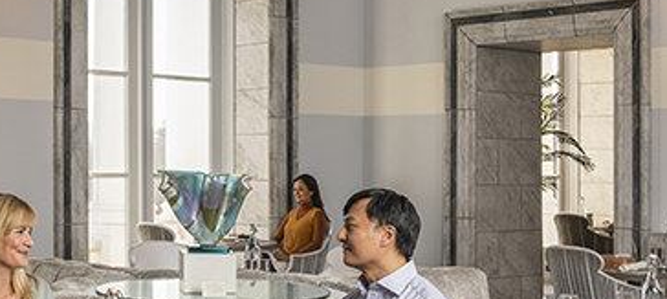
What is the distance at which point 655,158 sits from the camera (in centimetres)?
865

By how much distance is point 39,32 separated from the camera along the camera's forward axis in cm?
823

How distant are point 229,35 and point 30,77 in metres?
2.51

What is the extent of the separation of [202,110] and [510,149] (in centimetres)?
279

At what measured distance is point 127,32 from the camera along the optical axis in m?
9.57

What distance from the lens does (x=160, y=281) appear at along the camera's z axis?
368cm

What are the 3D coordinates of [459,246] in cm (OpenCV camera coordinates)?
(108, 84, 990)

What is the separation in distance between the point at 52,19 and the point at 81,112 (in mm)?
751

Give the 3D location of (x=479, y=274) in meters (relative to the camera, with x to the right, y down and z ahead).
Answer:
(0.60, 0.52, 4.77)

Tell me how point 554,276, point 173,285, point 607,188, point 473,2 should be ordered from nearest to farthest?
point 173,285 < point 554,276 < point 473,2 < point 607,188

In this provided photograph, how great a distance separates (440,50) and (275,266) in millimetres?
2818

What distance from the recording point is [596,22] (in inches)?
354

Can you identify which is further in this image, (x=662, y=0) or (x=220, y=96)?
(x=220, y=96)

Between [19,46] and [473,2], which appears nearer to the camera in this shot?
[19,46]

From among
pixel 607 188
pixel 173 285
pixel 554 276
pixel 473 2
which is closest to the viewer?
pixel 173 285

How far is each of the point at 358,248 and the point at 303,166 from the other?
678cm

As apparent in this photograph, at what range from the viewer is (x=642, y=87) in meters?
8.70

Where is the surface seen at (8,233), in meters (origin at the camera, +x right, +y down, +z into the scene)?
(-1.05, 0.27, 3.57)

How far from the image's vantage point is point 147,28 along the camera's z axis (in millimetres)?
9658

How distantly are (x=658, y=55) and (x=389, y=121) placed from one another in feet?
8.89

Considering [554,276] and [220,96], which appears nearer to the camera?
[554,276]

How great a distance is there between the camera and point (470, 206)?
9854mm

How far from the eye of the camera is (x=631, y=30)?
28.9 feet
